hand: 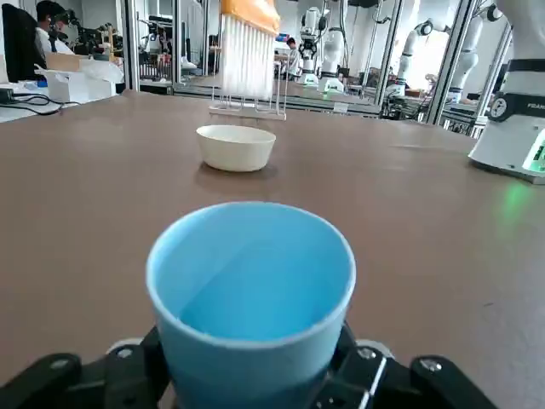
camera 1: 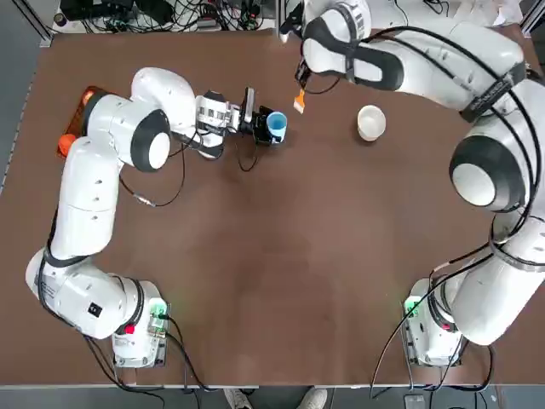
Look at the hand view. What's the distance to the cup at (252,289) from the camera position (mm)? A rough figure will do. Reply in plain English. Seen from the camera, the cup at (252,289) lies at a depth of 155 millimeters.
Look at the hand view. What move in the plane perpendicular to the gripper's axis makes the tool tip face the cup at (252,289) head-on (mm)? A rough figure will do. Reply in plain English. Lining up the fingers on the cup at (252,289) means moving them 2 millimeters left and 13 millimeters up.
